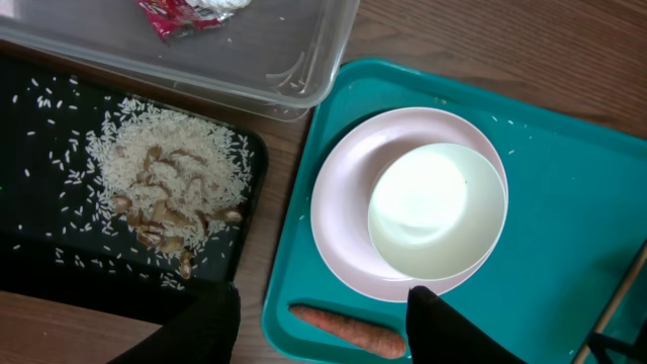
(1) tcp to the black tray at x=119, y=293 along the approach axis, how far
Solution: 16.2 cm
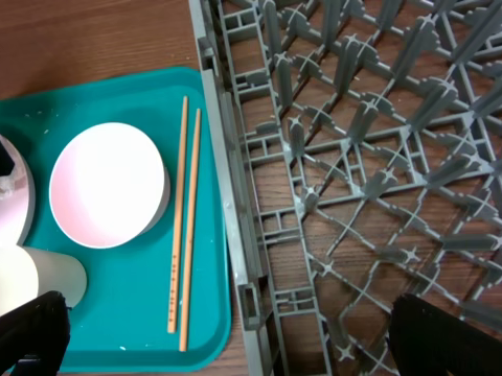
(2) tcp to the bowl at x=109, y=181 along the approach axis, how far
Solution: 25.6 cm
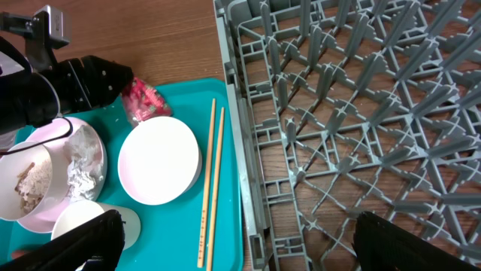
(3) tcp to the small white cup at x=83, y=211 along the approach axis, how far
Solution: 15.6 cm
